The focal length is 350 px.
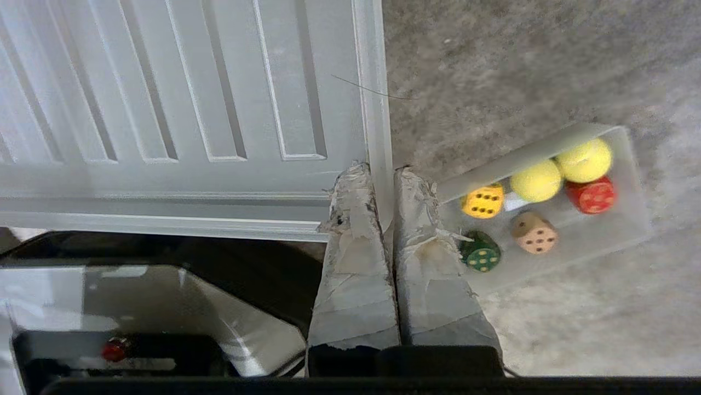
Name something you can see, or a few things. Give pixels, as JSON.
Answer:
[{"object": "flat ribbed lid", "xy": [191, 109]}, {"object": "clear box", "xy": [607, 233]}]

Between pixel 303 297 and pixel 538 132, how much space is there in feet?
1.35

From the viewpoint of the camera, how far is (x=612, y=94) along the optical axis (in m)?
0.49

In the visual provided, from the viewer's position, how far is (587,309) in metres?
0.65

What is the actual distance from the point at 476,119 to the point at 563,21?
162mm

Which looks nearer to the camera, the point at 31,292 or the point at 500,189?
the point at 31,292

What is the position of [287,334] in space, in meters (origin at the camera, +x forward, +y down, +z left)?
(0.416, 0.158, 0.075)

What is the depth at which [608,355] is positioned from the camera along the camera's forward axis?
2.277 ft

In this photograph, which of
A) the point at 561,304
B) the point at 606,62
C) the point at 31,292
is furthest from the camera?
the point at 561,304

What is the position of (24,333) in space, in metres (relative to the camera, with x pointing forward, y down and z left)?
(0.426, 0.160, 0.397)

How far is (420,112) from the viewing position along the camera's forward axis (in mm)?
525

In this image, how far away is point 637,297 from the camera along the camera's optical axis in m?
0.63

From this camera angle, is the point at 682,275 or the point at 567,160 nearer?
the point at 567,160

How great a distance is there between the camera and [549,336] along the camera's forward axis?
68.2 cm

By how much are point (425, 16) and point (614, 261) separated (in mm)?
516

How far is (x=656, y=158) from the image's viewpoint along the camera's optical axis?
52.3 cm

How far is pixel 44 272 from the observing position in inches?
14.95

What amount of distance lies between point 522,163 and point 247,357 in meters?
0.43
